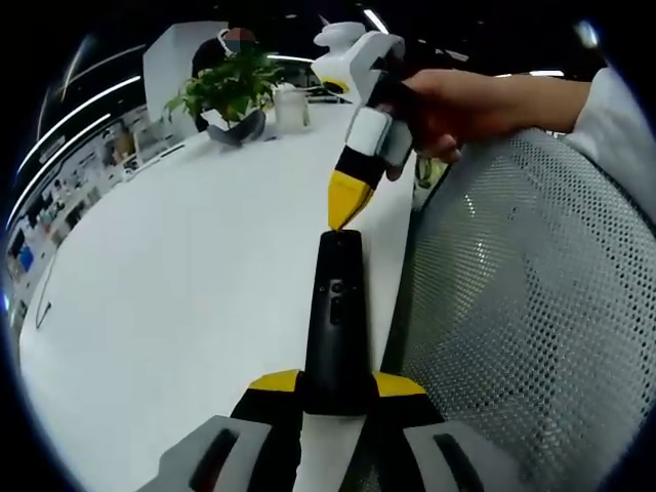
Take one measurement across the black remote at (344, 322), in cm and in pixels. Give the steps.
Physical size ≈ 3.4 cm
Edge pixels: (310, 322), (366, 322)
Size in the image = 366 − 310 = 56 px
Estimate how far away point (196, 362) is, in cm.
12.5
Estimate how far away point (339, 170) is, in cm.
14.2
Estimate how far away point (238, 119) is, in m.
0.488
